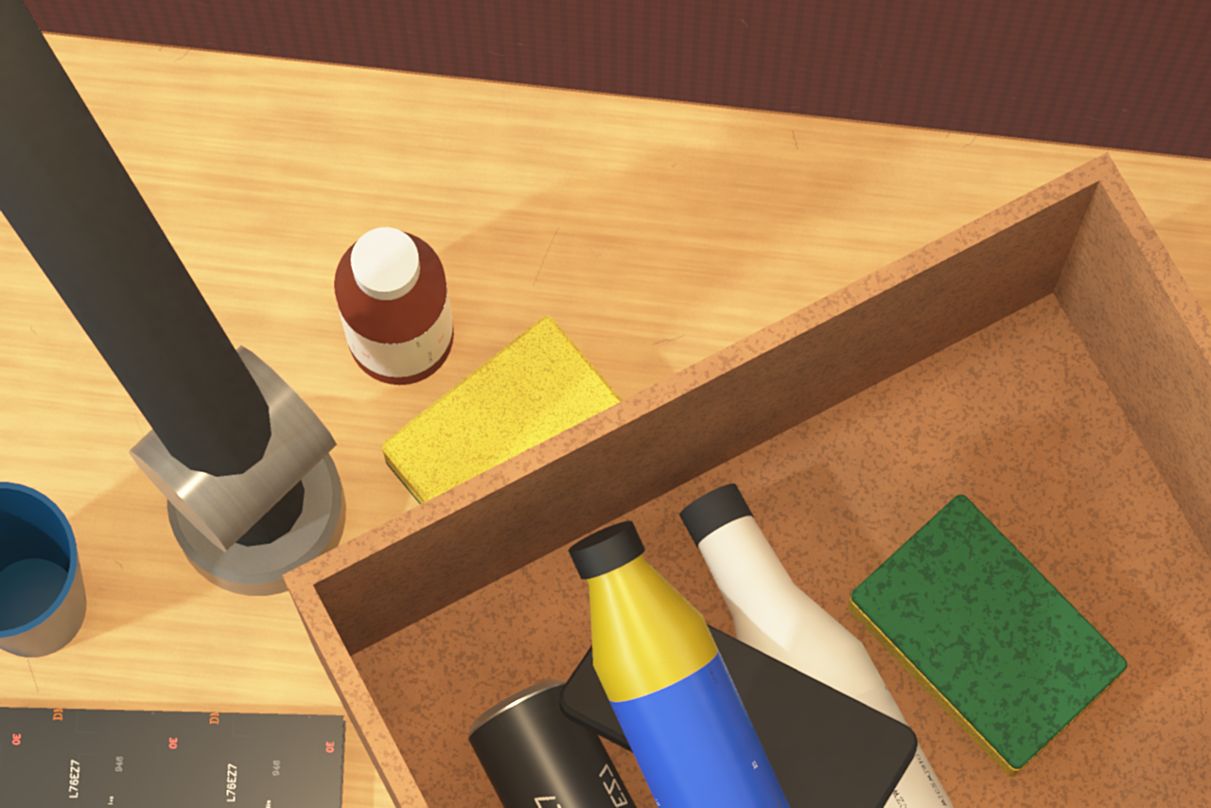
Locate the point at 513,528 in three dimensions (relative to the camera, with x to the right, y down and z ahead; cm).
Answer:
(-4.1, 5.5, 155.1)

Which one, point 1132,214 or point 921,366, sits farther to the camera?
point 921,366

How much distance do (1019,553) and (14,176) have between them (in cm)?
56.1

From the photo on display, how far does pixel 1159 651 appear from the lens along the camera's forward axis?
162.2 centimetres

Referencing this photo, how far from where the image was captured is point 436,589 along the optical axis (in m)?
1.586

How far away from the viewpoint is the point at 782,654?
5.137 ft

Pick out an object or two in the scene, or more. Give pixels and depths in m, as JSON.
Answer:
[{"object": "bottle", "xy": [394, 307], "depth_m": 1.567}]

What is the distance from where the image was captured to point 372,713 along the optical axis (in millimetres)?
1447

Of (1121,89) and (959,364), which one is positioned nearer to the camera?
(959,364)

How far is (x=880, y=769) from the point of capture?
1.525 metres

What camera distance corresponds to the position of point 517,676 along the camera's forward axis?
1620 millimetres

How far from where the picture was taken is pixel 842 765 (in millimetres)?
1526

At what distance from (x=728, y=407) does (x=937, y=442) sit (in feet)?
0.480

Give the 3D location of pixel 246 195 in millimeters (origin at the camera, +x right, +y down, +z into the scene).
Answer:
(-174, -101, 1685)

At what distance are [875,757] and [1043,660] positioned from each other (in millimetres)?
109

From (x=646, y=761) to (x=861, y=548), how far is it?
0.211m

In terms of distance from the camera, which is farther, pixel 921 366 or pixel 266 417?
pixel 921 366

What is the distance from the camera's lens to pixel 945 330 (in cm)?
162.5
